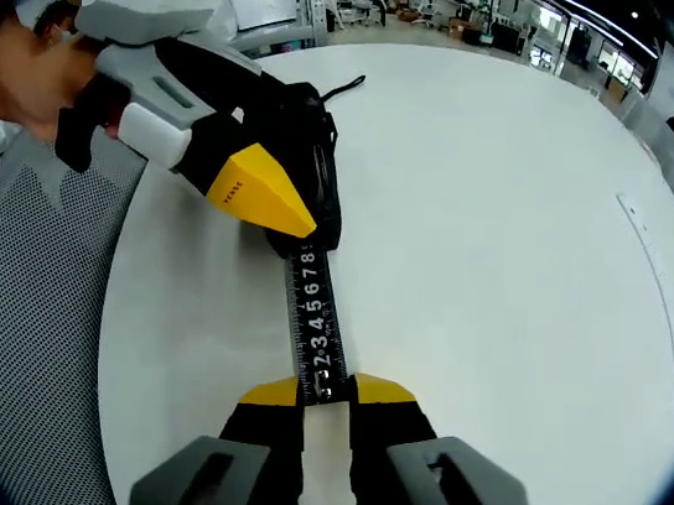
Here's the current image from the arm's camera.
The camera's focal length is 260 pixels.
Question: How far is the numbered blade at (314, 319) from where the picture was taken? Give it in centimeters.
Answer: 12.5 centimeters

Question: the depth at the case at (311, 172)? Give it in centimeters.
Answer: 12.1 centimeters

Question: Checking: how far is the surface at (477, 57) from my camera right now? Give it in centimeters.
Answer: 38.2 centimeters

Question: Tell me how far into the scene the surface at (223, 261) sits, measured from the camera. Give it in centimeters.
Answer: 16.4 centimeters

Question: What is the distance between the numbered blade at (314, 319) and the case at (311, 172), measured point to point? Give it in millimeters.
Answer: 71 millimeters

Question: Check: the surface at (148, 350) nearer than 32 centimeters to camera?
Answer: Yes

